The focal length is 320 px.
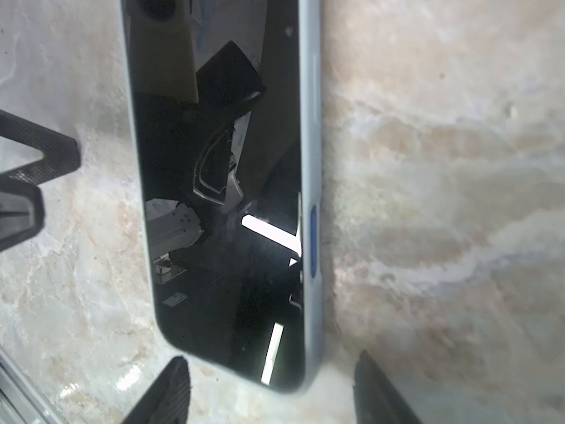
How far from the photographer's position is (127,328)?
16.4 cm

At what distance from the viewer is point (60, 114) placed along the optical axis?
0.157 metres

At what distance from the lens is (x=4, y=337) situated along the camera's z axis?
252mm

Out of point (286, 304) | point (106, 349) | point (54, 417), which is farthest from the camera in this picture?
point (54, 417)

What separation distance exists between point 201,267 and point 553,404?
0.105 m

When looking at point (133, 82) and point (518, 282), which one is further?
point (133, 82)

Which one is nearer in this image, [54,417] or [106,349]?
[106,349]

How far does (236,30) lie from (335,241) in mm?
67

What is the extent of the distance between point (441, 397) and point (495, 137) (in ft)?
0.226

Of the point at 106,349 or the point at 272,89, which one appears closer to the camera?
the point at 272,89

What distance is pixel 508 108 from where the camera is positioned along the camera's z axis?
0.240ft

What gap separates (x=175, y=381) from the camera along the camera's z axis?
8.3cm

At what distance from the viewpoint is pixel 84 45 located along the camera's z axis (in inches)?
5.44

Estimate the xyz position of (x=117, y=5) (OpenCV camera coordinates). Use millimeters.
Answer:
(-68, -79, 124)

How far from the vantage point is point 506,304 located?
3.23 inches

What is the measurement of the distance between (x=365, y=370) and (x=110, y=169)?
0.434ft

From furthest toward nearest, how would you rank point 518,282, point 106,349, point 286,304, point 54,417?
point 54,417 > point 106,349 > point 286,304 > point 518,282

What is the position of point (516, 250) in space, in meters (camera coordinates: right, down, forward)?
(0.056, 0.009, 0.079)

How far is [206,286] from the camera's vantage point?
0.384 feet

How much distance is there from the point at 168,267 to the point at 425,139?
9.9cm

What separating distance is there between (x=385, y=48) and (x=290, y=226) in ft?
0.173

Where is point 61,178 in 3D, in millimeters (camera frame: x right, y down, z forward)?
(-121, -18, 168)

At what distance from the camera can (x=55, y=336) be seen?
20.7 centimetres
